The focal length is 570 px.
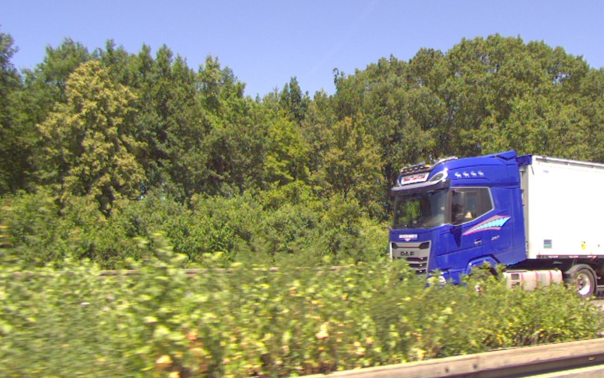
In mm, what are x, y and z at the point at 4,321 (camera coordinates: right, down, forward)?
(-1468, 637, 2930)

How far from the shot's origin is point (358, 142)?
154 feet

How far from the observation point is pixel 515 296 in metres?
4.74

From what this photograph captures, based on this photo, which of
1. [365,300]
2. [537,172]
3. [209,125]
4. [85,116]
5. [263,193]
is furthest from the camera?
[209,125]

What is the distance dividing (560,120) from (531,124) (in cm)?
325

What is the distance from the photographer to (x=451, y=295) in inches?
144

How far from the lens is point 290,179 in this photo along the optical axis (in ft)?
133

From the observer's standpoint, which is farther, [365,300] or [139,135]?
[139,135]

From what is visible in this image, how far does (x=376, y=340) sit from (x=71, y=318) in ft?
6.09

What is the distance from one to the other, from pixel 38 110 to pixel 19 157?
11.4 metres

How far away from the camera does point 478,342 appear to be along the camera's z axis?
3.79 meters

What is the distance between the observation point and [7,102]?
46001 millimetres

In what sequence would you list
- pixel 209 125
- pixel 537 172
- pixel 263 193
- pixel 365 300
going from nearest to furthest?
pixel 365 300, pixel 537 172, pixel 263 193, pixel 209 125

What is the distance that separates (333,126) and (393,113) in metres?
8.37

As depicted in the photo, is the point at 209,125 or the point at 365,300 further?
the point at 209,125

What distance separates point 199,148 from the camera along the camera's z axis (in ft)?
129

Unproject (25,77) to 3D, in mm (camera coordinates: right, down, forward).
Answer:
(-19911, -7675, 43771)

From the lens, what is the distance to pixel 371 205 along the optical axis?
148 ft

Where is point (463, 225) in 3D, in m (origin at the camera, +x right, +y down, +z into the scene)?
(4.36, 0.94, 15.05)

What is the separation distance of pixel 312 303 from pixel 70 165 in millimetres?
36102

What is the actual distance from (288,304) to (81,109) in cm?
3600

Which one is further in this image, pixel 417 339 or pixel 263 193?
pixel 263 193

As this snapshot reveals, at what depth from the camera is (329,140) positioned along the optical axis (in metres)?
46.4
